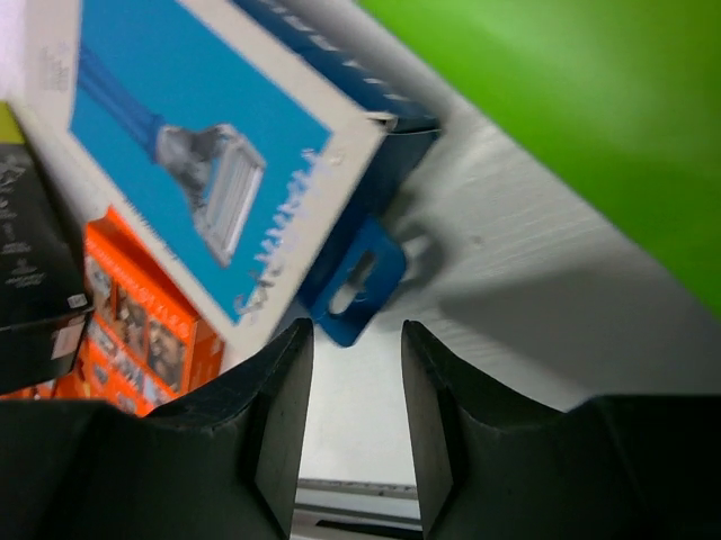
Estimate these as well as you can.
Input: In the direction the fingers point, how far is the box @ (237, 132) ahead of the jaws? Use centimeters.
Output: 4.7 cm
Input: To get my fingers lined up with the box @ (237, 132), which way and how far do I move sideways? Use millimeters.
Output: 37 mm left
